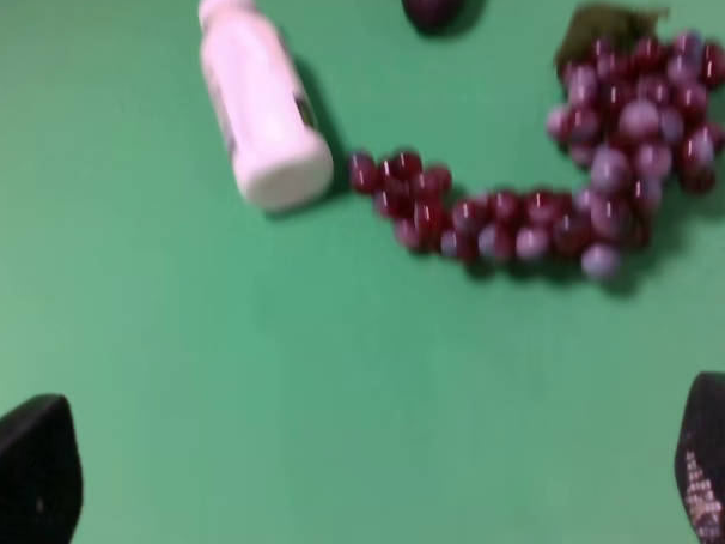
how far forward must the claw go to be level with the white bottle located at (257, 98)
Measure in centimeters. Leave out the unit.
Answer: 27.3
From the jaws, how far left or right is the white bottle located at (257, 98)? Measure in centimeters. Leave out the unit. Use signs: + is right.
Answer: -4.9
